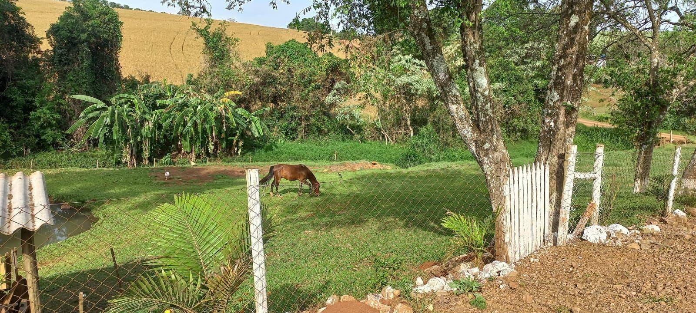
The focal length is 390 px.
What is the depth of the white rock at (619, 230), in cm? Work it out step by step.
Edges: (607, 226), (629, 234)
Real span ≈ 30.7 cm
Apparent span = √((629 − 607)² + (234 − 226)²) = 23 px
Depth = focal length × real span / apparent span = 390 × 30.7 / 23 = 520.6 cm
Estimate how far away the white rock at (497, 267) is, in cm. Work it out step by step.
Edges: (483, 267), (513, 267)
Real span ≈ 32.7 cm
Apparent span = 513 − 483 = 30 px
Depth = focal length × real span / apparent span = 390 × 32.7 / 30 = 425.1 cm
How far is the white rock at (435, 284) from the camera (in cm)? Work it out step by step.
Edges: (426, 284), (446, 284)
Real span ≈ 19.4 cm
Apparent span = 446 − 426 = 20 px
Depth = focal length × real span / apparent span = 390 × 19.4 / 20 = 378.3 cm
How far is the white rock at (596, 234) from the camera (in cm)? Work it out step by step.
Edges: (581, 236), (607, 236)
Real span ≈ 32.6 cm
Apparent span = 607 − 581 = 26 px
Depth = focal length × real span / apparent span = 390 × 32.6 / 26 = 489.0 cm
